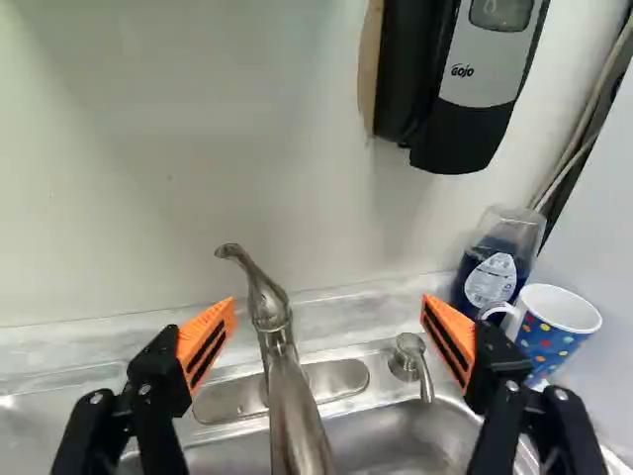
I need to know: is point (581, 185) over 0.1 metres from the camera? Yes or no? yes
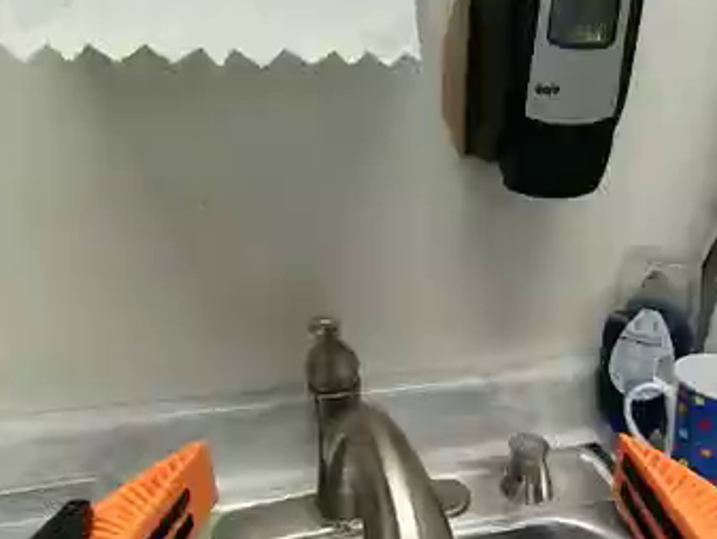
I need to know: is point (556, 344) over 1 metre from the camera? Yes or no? no
